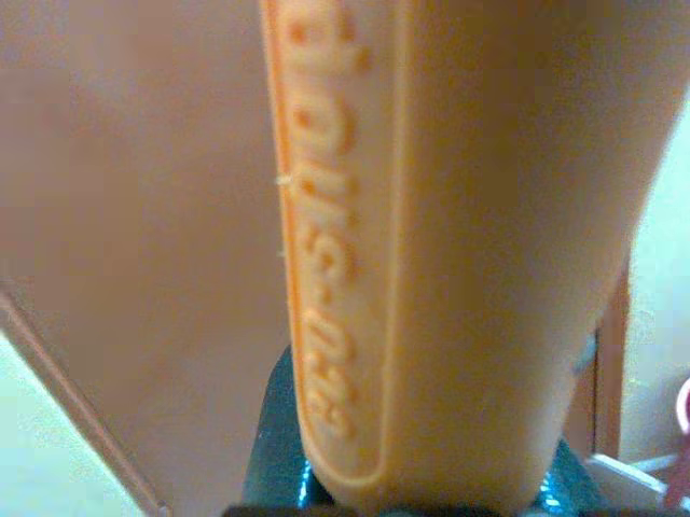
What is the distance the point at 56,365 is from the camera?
0.622 m

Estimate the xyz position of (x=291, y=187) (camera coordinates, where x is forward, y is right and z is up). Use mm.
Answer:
(56, -7, 9)

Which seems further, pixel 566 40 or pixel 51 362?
pixel 51 362

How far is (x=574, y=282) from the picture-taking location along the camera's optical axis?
0.049 m

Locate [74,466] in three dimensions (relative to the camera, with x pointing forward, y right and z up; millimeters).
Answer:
(720, -453, -345)

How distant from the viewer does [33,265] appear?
54.7 centimetres

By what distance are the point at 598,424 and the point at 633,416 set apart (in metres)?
0.063

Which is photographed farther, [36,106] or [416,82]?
[36,106]

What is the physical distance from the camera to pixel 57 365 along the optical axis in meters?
0.622

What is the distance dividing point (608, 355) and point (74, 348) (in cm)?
80.3

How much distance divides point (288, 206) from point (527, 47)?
3.3 cm

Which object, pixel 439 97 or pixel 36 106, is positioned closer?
pixel 439 97

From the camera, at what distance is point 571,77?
1.51 inches

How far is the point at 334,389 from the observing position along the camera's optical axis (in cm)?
6.3

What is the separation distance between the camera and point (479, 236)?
1.81 inches

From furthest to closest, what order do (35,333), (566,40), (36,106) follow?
(35,333), (36,106), (566,40)

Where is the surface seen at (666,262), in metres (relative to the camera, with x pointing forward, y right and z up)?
(0.624, 0.454, -0.006)

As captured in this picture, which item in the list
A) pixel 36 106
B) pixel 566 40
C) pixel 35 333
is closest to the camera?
pixel 566 40

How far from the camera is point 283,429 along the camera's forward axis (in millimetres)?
73

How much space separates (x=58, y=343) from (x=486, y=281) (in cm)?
70.6

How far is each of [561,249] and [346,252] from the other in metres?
0.024

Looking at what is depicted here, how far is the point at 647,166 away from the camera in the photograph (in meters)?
0.046

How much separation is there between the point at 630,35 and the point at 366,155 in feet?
0.085
